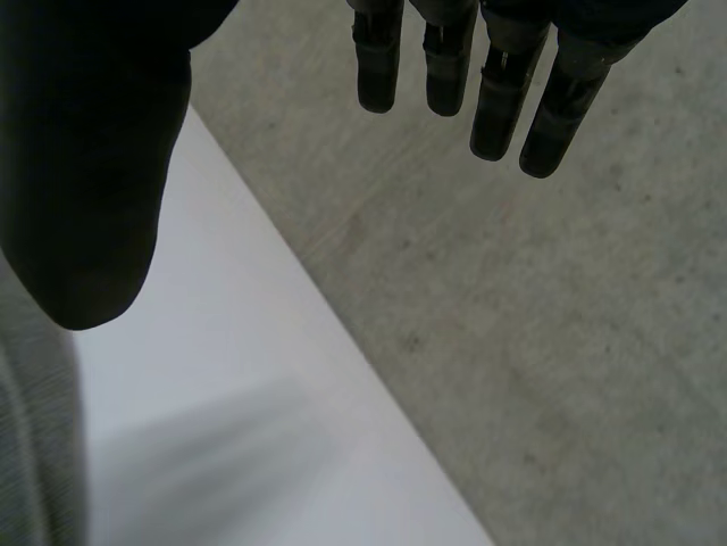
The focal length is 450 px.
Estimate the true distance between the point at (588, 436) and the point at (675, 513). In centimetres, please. 11.0 cm.
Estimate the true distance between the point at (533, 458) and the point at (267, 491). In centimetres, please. 33.7 cm.
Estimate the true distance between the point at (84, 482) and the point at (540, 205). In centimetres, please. 53.3 cm.
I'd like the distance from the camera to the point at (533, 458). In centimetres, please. 55.2 cm.
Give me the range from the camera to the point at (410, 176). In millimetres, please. 629 mm.
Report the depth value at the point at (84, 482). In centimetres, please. 31.0 cm.
